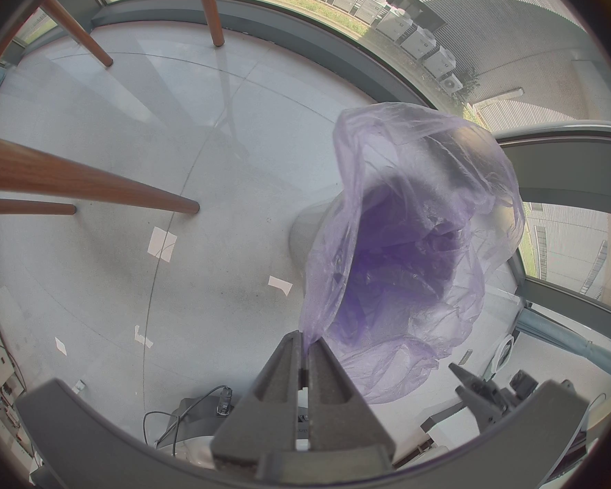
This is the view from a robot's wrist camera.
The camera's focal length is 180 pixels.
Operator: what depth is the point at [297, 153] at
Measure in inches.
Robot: 14
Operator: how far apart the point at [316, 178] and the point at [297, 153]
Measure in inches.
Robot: 3
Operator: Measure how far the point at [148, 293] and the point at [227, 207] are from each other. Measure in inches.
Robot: 11
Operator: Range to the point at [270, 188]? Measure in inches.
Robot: 14
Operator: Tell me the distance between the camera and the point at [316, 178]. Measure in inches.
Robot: 15
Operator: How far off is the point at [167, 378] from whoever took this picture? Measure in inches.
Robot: 15
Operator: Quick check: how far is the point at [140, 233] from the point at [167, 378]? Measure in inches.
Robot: 17
